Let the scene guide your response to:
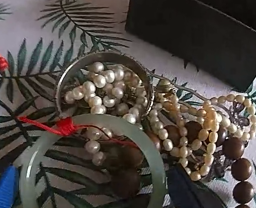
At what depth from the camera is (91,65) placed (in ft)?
0.49

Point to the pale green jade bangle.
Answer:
(91,181)

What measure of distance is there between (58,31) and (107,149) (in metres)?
0.13

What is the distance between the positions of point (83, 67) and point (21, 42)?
0.08 meters

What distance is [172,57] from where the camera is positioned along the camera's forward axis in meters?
0.21

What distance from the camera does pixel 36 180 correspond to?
11.5 cm

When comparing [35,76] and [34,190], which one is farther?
[35,76]

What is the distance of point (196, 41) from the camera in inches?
7.40

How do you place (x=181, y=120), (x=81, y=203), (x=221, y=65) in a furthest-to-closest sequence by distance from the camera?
(x=221, y=65)
(x=181, y=120)
(x=81, y=203)

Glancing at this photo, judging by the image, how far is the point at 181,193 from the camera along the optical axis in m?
0.09

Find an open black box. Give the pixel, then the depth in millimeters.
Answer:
(198, 19), 174 millimeters

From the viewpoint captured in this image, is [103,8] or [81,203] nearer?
[81,203]

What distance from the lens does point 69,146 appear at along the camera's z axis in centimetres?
13.3

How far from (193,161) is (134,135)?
1.51 inches

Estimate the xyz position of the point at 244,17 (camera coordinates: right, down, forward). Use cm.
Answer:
(14.4, -10.3, 25.0)

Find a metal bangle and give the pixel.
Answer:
(78, 66)

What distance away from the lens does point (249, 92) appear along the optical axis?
0.20 metres

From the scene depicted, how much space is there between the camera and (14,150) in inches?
4.85

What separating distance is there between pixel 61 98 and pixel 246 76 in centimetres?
14.9

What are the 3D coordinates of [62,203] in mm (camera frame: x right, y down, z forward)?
(-32, 51, 110)
